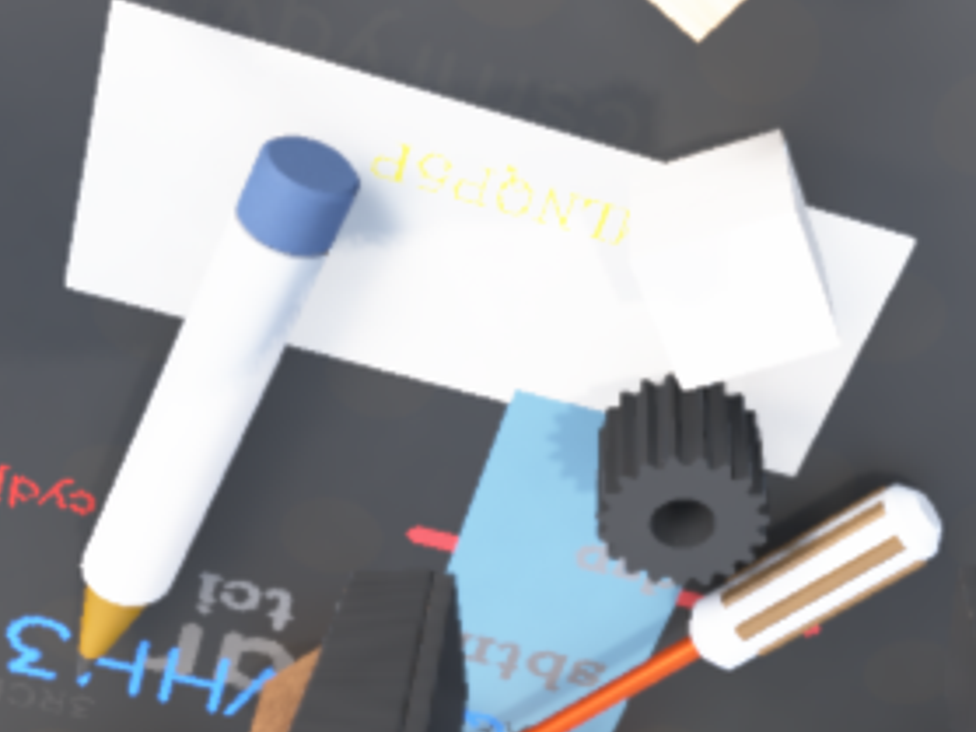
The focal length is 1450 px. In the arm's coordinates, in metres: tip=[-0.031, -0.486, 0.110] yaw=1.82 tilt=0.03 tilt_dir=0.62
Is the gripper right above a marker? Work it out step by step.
Marker: at (215, 380)
Going straight down, the gripper lands at: (681, 138)
Gap right in the image ≈ -0.077 m
Gap up in the image ≈ -0.034 m
Image right, in the arm's axes = (cos(yaw), sin(yaw)) = (cos(1.82), sin(1.82)) = (-0.247, 0.969)
Image up, in the arm's axes = (-sin(yaw), cos(yaw)) = (-0.969, -0.247)
Move = gap right × image right + gap up × image up = -0.077 × (-0.247, 0.969) + (-0.034) × (-0.969, -0.247) = (0.052, -0.066) m
Goal = tip + move = (-0.031, -0.486) + (0.052, -0.066) = (0.021, -0.552) m
Distance to move = √(0.052² + (-0.066)²) = 0.084 m
Lined up (within 0.02 m)? 0.084 ≥ 0.02, so no
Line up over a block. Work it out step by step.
Block: at (729, 260)
Going straight down, the gripper lands at: (681, 138)
Gap right in the image ≈ 0.007 m
Gap up in the image ≈ -0.007 m
Image right, in the arm's axes = (cos(yaw), sin(yaw)) = (cos(1.82), sin(1.82)) = (-0.247, 0.969)
Image up, in the arm's axes = (-sin(yaw), cos(yaw)) = (-0.969, -0.247)
Move = gap right × image right + gap up × image up = 0.007 × (-0.247, 0.969) + (-0.007) × (-0.969, -0.247) = (0.005, 0.009) m
Goal = tip + move = (-0.031, -0.486) + (0.005, 0.009) = (-0.026, -0.477) m
Distance to move = √(0.005² + 0.009²) = 0.010 m
Lined up already (within 0.02 m)? 0.010 < 0.02, so yes
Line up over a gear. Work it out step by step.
Gear: at (669, 464)
Going straight down, the gripper lands at: (681, 138)
Gap right in the image ≈ -0.003 m
Gap up in the image ≈ -0.049 m
Image right, in the arm's axes = (cos(yaw), sin(yaw)) = (cos(1.82), sin(1.82)) = (-0.247, 0.969)
Image up, in the arm's axes = (-sin(yaw), cos(yaw)) = (-0.969, -0.247)
Move = gap right × image right + gap up × image up = -0.003 × (-0.247, 0.969) + (-0.049) × (-0.969, -0.247) = (0.048, 0.009) m
Goal = tip + move = (-0.031, -0.486) + (0.048, 0.009) = (0.017, -0.477) m
Distance to move = √(0.048² + 0.009²) = 0.049 m
Lined up already (within 0.02 m)? 0.049 ≥ 0.02, so no
